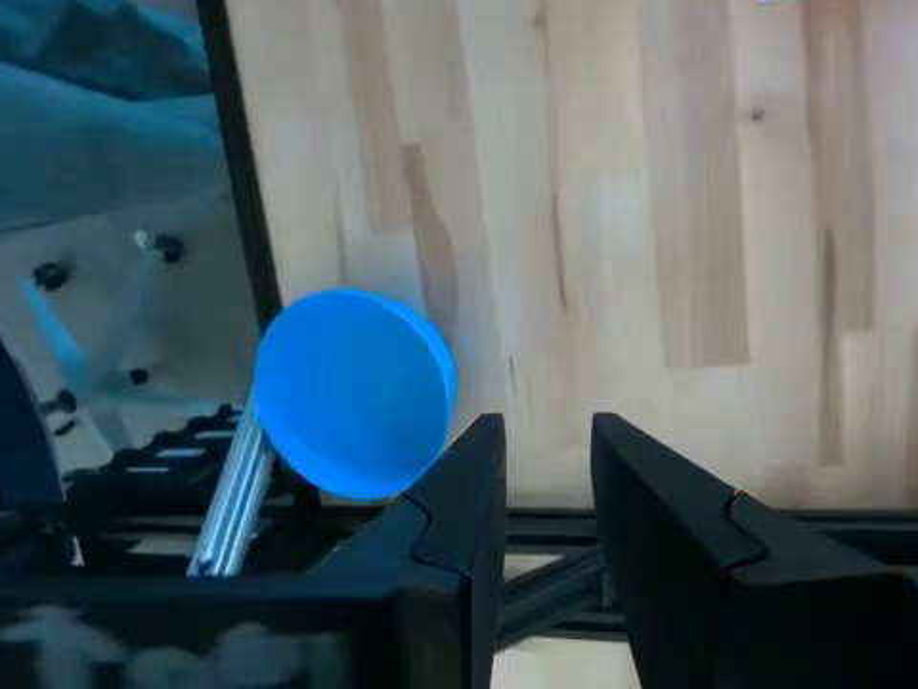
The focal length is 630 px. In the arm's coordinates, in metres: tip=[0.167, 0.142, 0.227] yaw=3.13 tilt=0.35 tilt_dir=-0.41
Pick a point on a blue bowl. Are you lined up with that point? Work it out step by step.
Blue bowl: at (354, 366)
Spot straight below the gripper: (667, 282)
Gap right in the picture: about -0.173 m
Gap up in the picture: about -0.055 m
Picture right, in the arm's axes = (cos(yaw), sin(yaw)) = (cos(3.13), sin(3.13)) = (-1.000, 0.012)
Picture up, in the arm's axes = (-sin(yaw), cos(yaw)) = (-0.012, -1.000)
Move = gap right * picture right + gap up * picture up = -0.173 * (-1.000, 0.012) + (-0.055) * (-0.012, -1.000) = (0.174, 0.053) m
New position = tip + move = (0.167, 0.142) + (0.174, 0.053) = (0.341, 0.195) m
Distance to move = sqrt(0.174^2 + 0.053^2) = 0.182 m
Lined up (within 0.02 m)? 0.182 >= 0.02, so no
